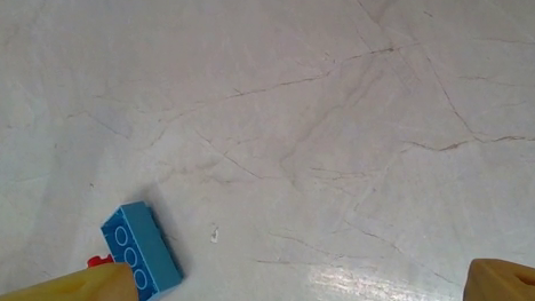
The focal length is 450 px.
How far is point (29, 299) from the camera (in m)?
0.074
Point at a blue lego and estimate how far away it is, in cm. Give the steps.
Pixel: (141, 253)
Opposite edges: (119, 207), (162, 293)
Apparent size = √((162 - 119)² + (293 - 207)²) = 96 px
True size ≈ 6.4 cm
Depth = focal length · true size / apparent size = 450 · 6.4 / 96 = 30.0 cm
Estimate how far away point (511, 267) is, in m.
0.085
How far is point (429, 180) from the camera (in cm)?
20.7
